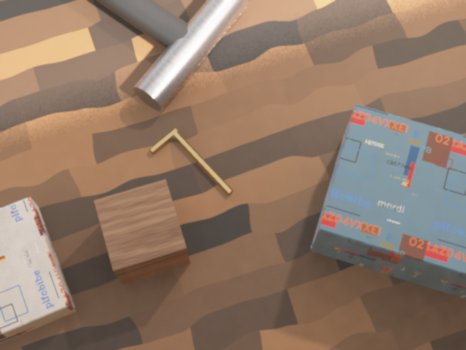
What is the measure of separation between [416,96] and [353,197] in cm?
13.4

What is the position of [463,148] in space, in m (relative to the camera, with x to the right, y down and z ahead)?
(0.154, -0.018, 0.532)

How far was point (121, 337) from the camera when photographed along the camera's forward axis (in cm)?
55.6

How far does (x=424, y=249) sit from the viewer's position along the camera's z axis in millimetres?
511

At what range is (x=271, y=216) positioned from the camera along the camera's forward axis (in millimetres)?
583

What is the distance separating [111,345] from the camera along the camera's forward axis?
0.554m

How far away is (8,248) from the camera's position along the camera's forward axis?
548 millimetres

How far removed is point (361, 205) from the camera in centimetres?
52.0

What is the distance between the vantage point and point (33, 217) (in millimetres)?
554

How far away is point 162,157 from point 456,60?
0.791 feet

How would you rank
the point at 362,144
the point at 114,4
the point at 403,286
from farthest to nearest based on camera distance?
the point at 114,4, the point at 403,286, the point at 362,144

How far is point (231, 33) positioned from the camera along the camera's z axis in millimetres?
629

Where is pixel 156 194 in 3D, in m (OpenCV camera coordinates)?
(-0.051, 0.013, 0.535)

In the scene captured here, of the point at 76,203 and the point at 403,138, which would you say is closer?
the point at 403,138

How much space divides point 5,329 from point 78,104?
0.179 metres

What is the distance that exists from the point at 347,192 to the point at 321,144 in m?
0.086

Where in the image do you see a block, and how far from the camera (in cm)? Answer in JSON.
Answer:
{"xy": [142, 232], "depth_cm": 52.7}

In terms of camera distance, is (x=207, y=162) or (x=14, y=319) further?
(x=207, y=162)
